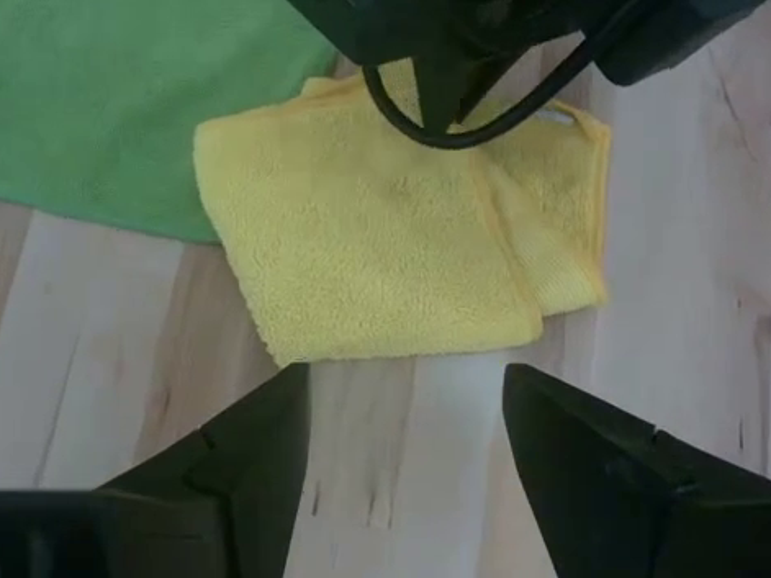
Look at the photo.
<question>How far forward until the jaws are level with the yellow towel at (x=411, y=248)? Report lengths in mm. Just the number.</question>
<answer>170</answer>
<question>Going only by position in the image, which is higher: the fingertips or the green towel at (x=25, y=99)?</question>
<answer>the green towel at (x=25, y=99)</answer>
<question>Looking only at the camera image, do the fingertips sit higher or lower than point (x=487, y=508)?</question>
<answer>higher</answer>
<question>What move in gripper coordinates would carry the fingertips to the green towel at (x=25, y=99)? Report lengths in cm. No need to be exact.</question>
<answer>20 left, 5 up, 22 forward</answer>
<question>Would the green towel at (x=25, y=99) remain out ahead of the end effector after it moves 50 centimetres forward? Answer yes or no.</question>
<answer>no</answer>
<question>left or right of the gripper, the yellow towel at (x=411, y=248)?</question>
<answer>right</answer>
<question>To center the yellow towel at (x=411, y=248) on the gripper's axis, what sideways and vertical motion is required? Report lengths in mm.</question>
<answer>17 right, 20 down</answer>
